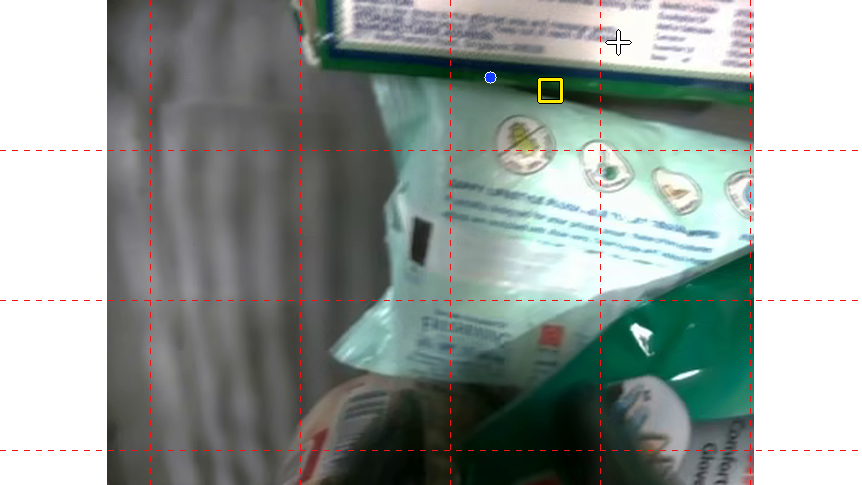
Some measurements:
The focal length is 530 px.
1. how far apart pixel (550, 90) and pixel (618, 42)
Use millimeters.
19 mm
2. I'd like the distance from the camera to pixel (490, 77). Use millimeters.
101 mm
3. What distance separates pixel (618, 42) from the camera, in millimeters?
94 mm
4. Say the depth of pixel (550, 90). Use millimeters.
110 mm
